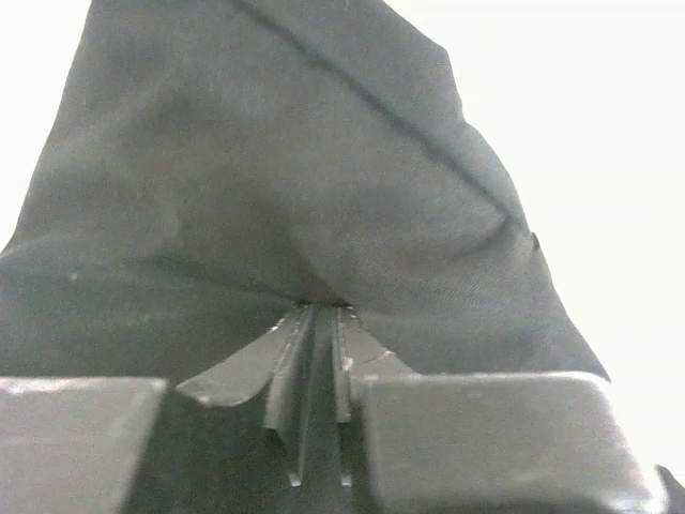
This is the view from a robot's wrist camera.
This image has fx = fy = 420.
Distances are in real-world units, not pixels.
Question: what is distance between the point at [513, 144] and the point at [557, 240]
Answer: 4.5 cm.

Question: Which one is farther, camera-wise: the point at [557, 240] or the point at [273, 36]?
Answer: The point at [557, 240].

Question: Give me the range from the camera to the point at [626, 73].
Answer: 13.7 cm.

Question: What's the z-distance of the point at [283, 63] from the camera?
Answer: 12.6 cm.

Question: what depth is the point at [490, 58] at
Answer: 13.3 cm.

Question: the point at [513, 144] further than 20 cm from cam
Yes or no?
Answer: No.

